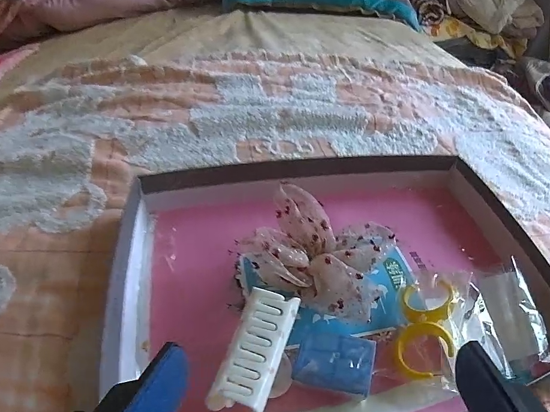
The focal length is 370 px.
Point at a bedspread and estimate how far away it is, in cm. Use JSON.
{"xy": [35, 265], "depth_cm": 23.7}
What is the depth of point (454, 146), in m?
0.438
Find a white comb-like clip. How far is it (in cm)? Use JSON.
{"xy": [248, 370], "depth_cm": 17.1}
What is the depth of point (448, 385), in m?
0.207
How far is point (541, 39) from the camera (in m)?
1.341
